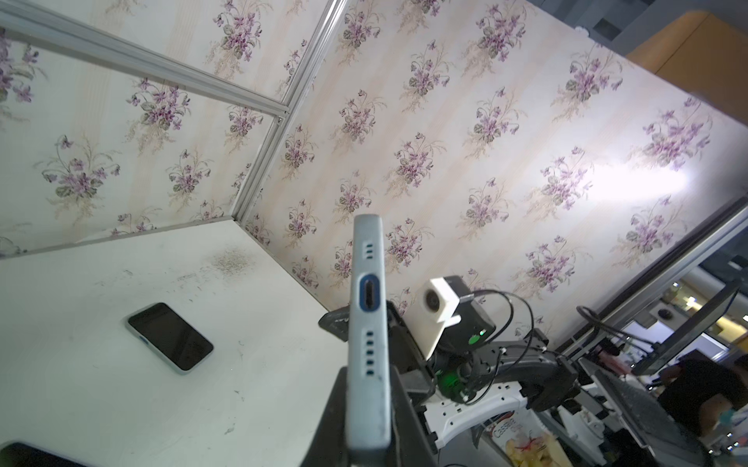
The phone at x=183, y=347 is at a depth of 50 cm.
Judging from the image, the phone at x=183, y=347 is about 15 cm long.
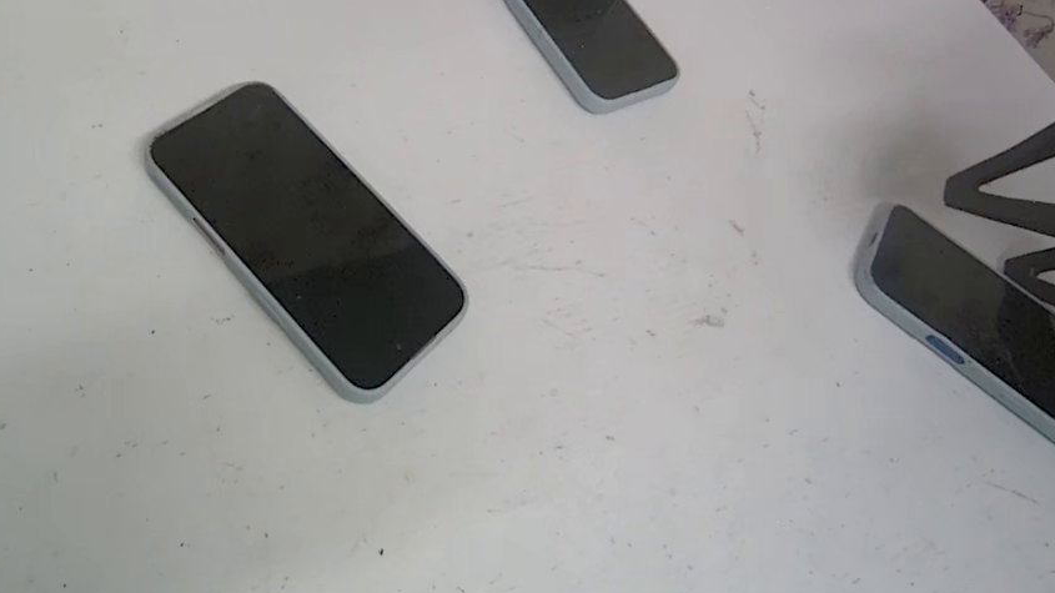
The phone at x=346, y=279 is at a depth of 36 cm.
